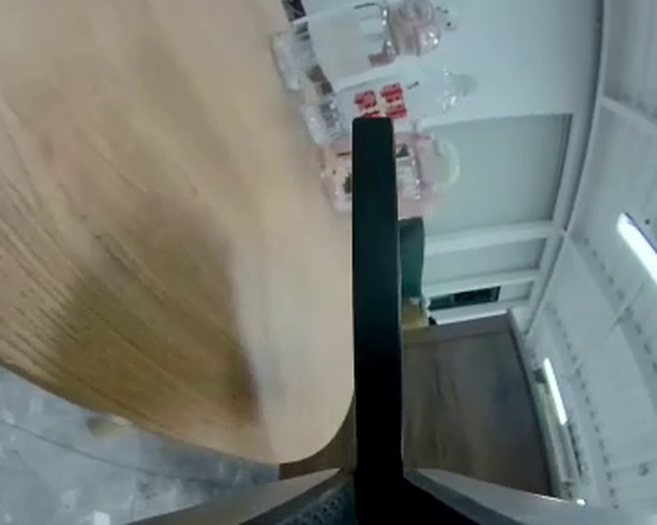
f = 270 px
- Less than 2 meters between the lens and the surface at 486,113?
= No
- Say whether the surface at 546,150 is located less than 2 meters from the camera that shot this.
= No
- What depth does the camera see the surface at 508,130 at (m)? Digits only.
= 2.65
- How far away does the surface at 199,190 sit from the point where this was shot (m)? Digits only.
= 0.16
- Let me know the depth of the surface at 331,106. [m] Digits only.
= 0.34
- Give the depth of the surface at 479,97 relative to the camera. [m] Digits only.
= 2.41
- Looking at this photo, what's the depth of the surface at 347,316 (m)? Digits only.
= 0.38
